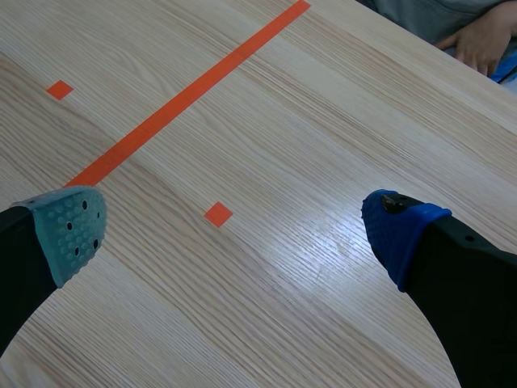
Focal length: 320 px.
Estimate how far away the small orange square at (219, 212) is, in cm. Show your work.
Real size ≈ 1.9 cm
Edges: (211, 221), (225, 207)
Apparent size = √((225 - 211)² + (221 - 207)²) = 20 px
Distance from the camera = focal length × real size / apparent size = 320 × 1.9 / 20 = 30.4 cm
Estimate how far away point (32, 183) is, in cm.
28.3
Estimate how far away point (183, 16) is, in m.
0.40
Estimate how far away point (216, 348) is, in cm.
25.1
